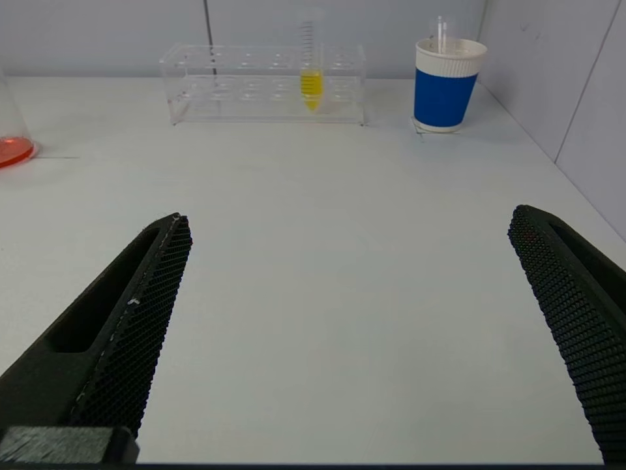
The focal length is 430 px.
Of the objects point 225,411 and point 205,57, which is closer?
point 225,411

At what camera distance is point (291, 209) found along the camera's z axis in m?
0.38

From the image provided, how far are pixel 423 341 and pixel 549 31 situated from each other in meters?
0.40

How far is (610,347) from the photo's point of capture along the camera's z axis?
7.9 cm

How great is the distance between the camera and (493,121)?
531 mm

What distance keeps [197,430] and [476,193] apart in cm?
31.5

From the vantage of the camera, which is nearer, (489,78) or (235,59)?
(489,78)

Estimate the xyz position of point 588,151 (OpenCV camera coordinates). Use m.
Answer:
(0.260, -0.079, 0.396)

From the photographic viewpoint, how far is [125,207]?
38.0 centimetres

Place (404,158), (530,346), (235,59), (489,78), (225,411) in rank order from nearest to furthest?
(225,411) < (530,346) < (404,158) < (489,78) < (235,59)

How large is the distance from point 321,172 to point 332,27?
31.6 centimetres

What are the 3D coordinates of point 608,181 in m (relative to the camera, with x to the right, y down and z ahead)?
(0.260, -0.047, 0.368)

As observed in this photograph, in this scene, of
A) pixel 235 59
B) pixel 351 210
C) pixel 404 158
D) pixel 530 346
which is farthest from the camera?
pixel 235 59

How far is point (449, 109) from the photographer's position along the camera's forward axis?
1.584 feet

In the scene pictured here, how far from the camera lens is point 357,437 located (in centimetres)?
21.5

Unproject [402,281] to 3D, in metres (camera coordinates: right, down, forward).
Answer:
(0.065, 0.033, 0.307)

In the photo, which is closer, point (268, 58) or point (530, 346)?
point (530, 346)

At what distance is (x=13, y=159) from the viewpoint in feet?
1.44

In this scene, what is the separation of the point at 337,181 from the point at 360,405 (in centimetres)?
23.4

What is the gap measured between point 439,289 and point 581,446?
12.2cm

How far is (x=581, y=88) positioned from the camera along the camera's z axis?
40.4 cm

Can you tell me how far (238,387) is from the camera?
23.8cm
